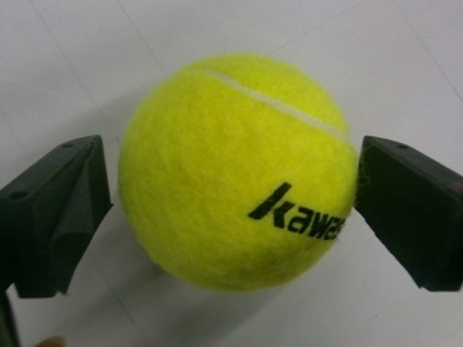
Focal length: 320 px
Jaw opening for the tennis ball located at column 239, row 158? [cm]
5.4

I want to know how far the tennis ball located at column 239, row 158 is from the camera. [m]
0.064

